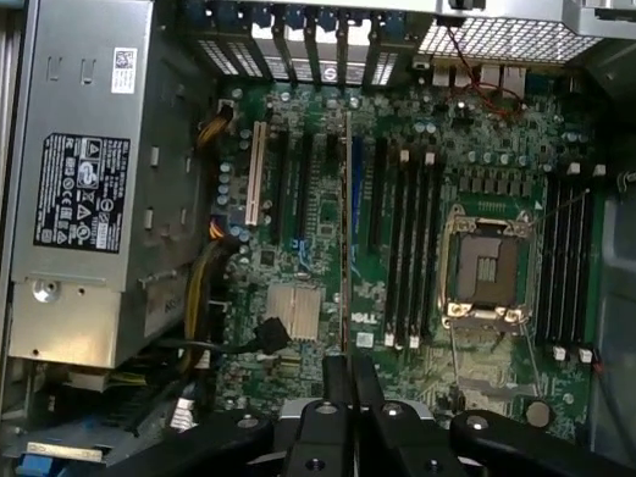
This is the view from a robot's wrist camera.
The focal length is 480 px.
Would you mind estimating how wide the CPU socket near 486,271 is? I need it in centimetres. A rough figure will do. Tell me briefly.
For the CPU socket near 486,271, the width is 8 cm.
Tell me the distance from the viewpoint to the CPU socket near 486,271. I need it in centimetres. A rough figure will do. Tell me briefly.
Along the camera's viewing axis, the CPU socket near 486,271 is 40 cm out.
